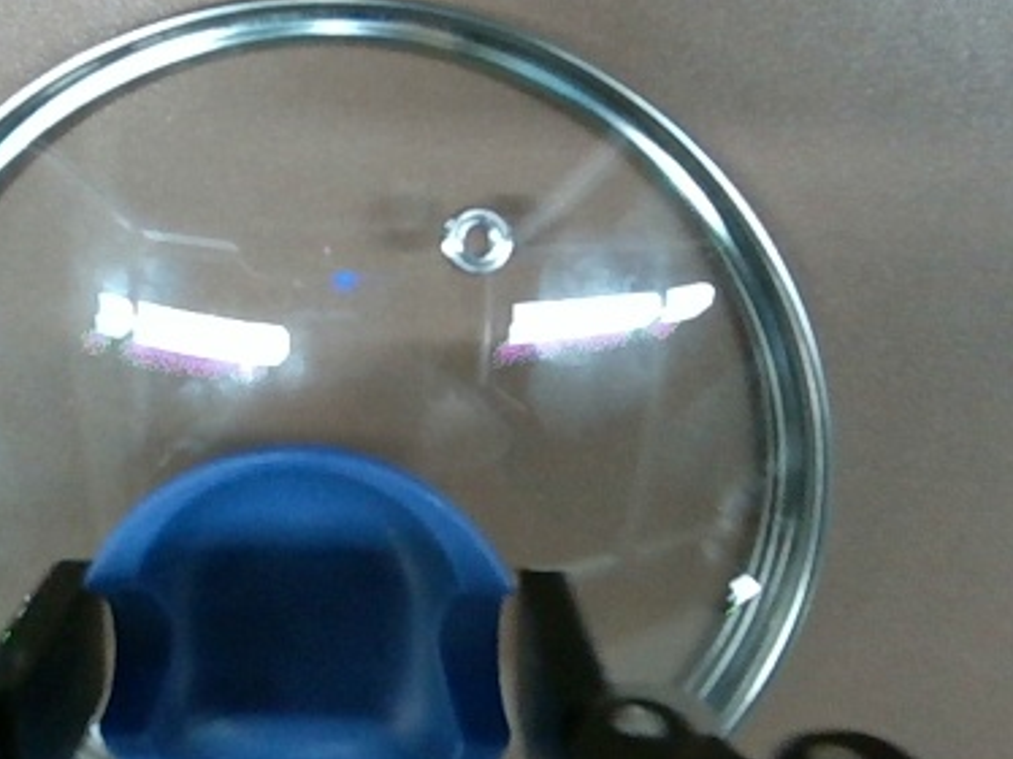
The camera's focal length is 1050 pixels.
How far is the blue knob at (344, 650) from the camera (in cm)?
13.7
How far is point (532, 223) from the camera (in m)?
0.180
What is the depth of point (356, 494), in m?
0.134
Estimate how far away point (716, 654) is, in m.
0.199
